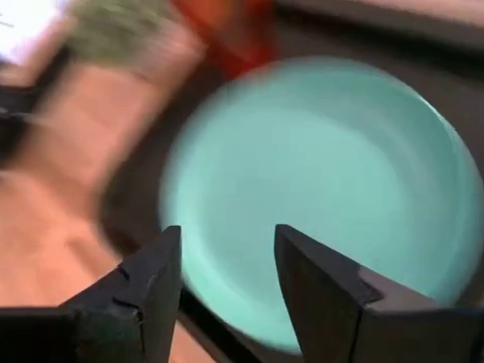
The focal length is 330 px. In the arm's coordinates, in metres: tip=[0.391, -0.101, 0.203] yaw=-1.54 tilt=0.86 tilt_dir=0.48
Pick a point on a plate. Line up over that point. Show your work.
Plate: pixel (327, 192)
Spot straight below the gripper: (321, 286)
Offset right in the image ≈ 0.016 m
Offset up in the image ≈ 0.084 m
Image right, in the arm's axes = (cos(yaw), sin(yaw)) = (cos(-1.54), sin(-1.54)) = (0.031, -1.000)
Image up, in the arm's axes = (-sin(yaw), cos(yaw)) = (1.000, 0.031)
Move = offset right * image right + offset up * image up = 0.016 * (0.031, -1.000) + 0.084 * (1.000, 0.031) = (0.084, -0.013) m
Goal = tip + move = (0.391, -0.101) + (0.084, -0.013) = (0.475, -0.114) m
Distance to move = sqrt(0.084^2 + (-0.013)^2) = 0.085 m
Lined up before moving (within 0.02 m)? 0.085 >= 0.02, so no
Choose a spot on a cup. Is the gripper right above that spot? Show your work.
Cup: pixel (219, 24)
Spot straight below the gripper: (321, 286)
Offset right in the image ≈ -0.052 m
Offset up in the image ≈ 0.240 m
Image right, in the arm's axes = (cos(yaw), sin(yaw)) = (cos(-1.54), sin(-1.54)) = (0.031, -1.000)
Image up, in the arm's axes = (-sin(yaw), cos(yaw)) = (1.000, 0.031)
Move = offset right * image right + offset up * image up = -0.052 * (0.031, -1.000) + 0.240 * (1.000, 0.031) = (0.238, 0.059) m
Goal = tip + move = (0.391, -0.101) + (0.238, 0.059) = (0.629, -0.042) m
Distance to move = sqrt(0.238^2 + 0.059^2) = 0.245 m
Lined up (within 0.02 m)? 0.245 >= 0.02, so no
